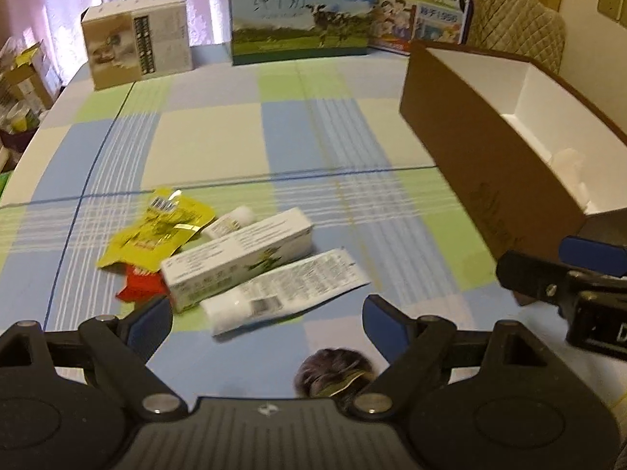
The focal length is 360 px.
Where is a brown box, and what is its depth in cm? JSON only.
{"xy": [472, 156], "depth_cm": 32.6}
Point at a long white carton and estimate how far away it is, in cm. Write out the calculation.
Location: (237, 259)
Endpoints: (168, 288), (312, 224)
Size in pixels = √((312 − 168)² + (288 − 224)²) = 158 px
True size ≈ 12.2 cm
Distance from the camera = focal length × true size / size in pixels = 360 × 12.2 / 158 = 27.8 cm
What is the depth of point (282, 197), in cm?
36.7
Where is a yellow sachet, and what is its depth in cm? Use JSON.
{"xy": [155, 234], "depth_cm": 30.7}
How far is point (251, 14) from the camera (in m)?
0.54
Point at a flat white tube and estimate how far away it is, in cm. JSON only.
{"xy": [285, 290], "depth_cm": 27.1}
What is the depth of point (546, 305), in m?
0.26
